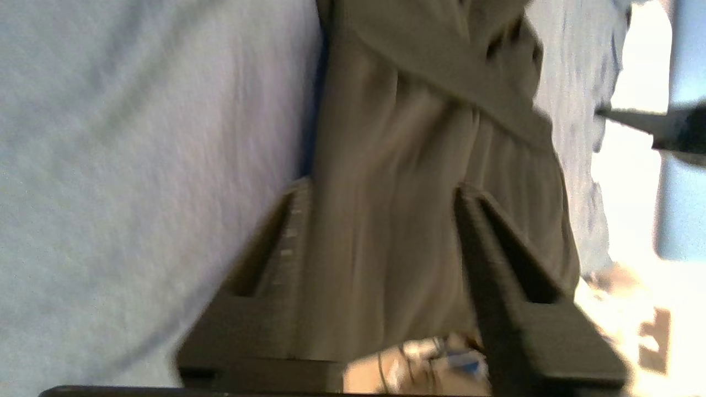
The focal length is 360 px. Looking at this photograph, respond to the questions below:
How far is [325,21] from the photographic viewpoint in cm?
23.0

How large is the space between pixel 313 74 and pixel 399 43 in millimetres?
93

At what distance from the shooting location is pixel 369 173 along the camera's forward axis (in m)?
0.246

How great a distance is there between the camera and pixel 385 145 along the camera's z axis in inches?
10.22

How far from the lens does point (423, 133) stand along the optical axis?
0.296 meters

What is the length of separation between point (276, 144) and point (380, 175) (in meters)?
0.087

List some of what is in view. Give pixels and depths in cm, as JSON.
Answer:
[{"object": "hoodie", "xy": [386, 166], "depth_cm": 26.3}]

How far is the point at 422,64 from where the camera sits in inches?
11.65

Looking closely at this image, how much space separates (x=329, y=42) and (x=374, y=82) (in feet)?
0.137

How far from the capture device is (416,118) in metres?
0.290

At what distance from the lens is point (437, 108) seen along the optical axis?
31.3cm

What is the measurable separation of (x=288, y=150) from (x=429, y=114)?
150 mm

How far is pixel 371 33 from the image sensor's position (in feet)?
0.825

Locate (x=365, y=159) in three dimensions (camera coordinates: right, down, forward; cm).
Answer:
(0.9, -2.9, 24.1)

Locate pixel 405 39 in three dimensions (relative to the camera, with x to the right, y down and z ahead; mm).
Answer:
(42, -129, 282)
